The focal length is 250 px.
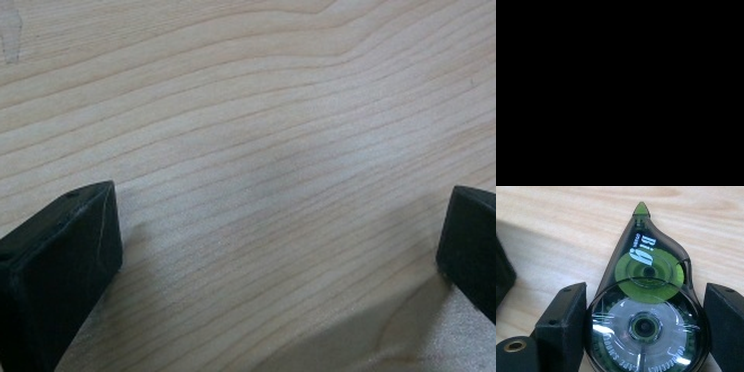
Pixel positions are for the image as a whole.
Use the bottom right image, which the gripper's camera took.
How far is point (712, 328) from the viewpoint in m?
0.088

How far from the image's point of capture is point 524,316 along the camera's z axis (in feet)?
0.390

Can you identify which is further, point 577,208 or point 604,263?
point 577,208

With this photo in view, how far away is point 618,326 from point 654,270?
0.027m

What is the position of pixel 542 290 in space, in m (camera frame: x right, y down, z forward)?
(-0.040, 0.006, 0.127)

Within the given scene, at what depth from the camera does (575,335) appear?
80mm

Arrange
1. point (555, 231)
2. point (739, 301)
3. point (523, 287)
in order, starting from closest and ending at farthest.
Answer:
1. point (739, 301)
2. point (523, 287)
3. point (555, 231)

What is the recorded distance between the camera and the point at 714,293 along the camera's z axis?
0.088 m

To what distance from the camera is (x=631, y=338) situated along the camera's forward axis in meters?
0.081

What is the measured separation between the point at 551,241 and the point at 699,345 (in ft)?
0.336

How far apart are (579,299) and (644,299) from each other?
2.3 centimetres

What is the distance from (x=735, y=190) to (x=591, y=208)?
9.6cm

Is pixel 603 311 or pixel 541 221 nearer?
pixel 603 311

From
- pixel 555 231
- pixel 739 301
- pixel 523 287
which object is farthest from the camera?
pixel 555 231

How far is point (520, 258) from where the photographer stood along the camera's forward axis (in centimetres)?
13.9

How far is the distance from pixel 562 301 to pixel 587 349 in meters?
0.019

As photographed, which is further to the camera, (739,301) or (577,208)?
(577,208)

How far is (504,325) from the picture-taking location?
0.382ft

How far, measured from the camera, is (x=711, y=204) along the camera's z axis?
0.157 m

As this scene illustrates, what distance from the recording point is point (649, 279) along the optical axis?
8.9cm

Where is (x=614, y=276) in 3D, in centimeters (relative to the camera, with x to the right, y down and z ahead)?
(-0.2, -0.1, 9.3)

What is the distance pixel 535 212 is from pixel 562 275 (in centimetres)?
5.5

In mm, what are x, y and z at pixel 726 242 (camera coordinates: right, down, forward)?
(60, -20, 140)
